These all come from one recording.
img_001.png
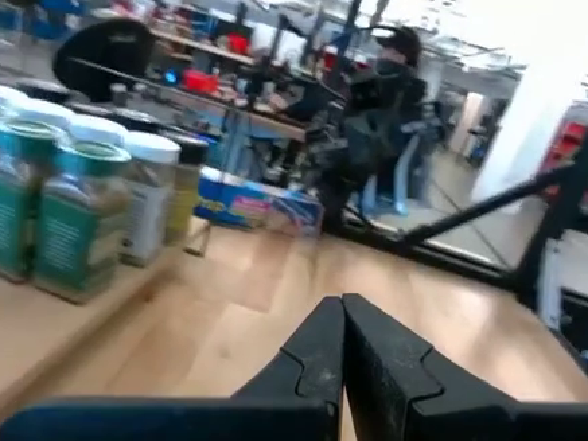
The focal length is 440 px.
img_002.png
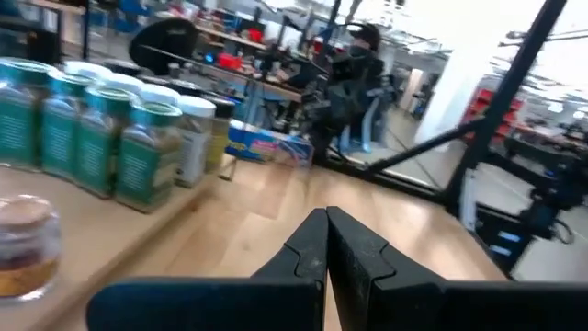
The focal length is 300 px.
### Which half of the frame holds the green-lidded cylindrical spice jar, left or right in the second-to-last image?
Left

